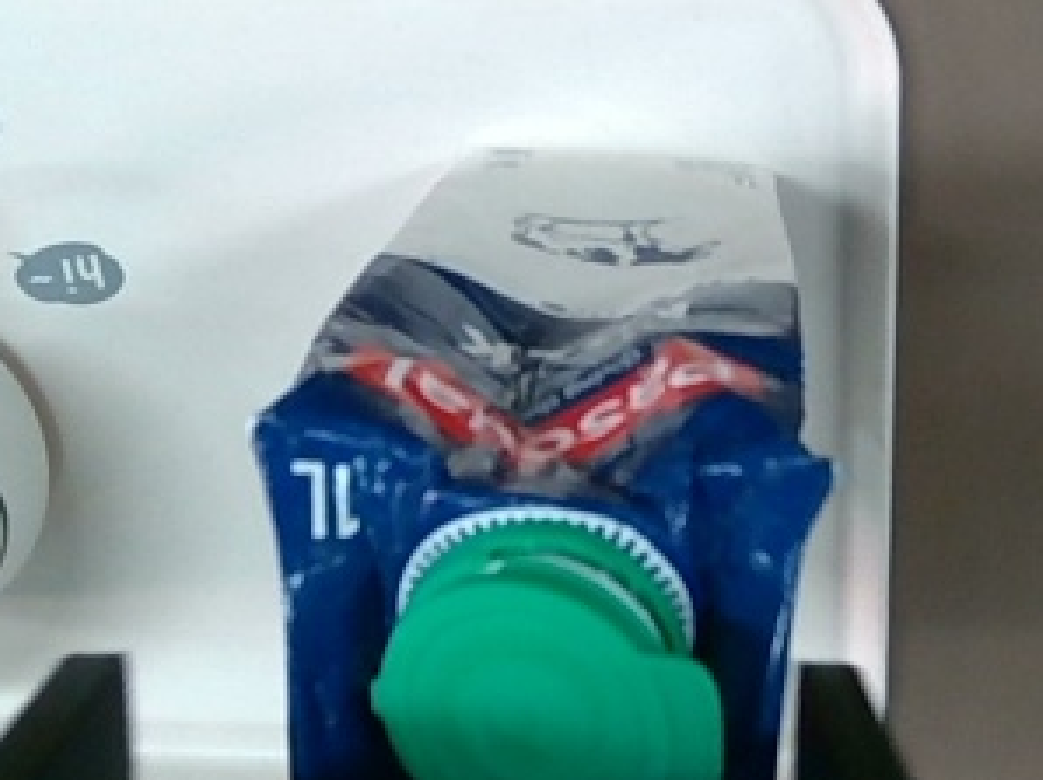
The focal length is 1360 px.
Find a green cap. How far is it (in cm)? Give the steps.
Location: (547, 708)
Edges: (377, 709), (687, 654)
Apparent span = sqrt((687 - 377)**2 + (709 - 654)**2) = 315 px
Actual span ~ 3.4 cm
Distance from the camera = focal length * actual span / apparent span = 1360 * 3.4 / 315 = 14.7 cm
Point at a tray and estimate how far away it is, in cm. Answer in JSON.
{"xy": [127, 162], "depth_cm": 33.2}
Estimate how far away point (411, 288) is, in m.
0.200
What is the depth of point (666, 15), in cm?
31.0
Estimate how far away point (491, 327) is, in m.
0.195
